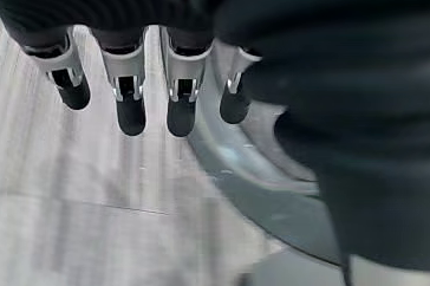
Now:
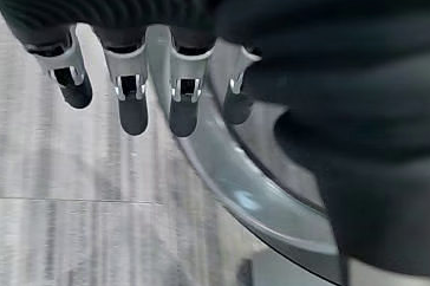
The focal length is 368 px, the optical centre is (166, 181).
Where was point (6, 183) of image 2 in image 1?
[24, 184]
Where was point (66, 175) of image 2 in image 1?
[79, 181]
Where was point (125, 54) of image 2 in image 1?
on the gripper
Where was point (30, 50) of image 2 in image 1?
on the gripper
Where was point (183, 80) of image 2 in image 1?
on the gripper
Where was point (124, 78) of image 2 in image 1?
on the gripper
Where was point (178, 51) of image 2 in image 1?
on the gripper
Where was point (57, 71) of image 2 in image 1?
on the gripper
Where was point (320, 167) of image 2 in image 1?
on the gripper
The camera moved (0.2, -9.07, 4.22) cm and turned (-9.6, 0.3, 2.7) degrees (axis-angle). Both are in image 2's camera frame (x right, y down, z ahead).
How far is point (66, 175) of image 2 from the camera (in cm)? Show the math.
In image 1: (79, 181)
Lens distortion: small
Corrected for the turn = (79, 181) rotated by (9.6, -0.3, -2.7) degrees = (74, 123)
Parallax in y = 123 - 175 = -52 px
Pixels from centre = 123 - 181 = -58 px
Depth = (focal length * move down - pixels from centre * move ahead) / parallax = (368 * (-9.07) - (-58) * 4.22) / (-52) = (-3337.76 - (-244.76)) / (-52) = -3093 / (-52) = 59.5 cm
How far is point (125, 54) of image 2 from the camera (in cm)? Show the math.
In image 1: it moves with the camera, so can't triangulate
Depth by eye ~ 14.2 cm
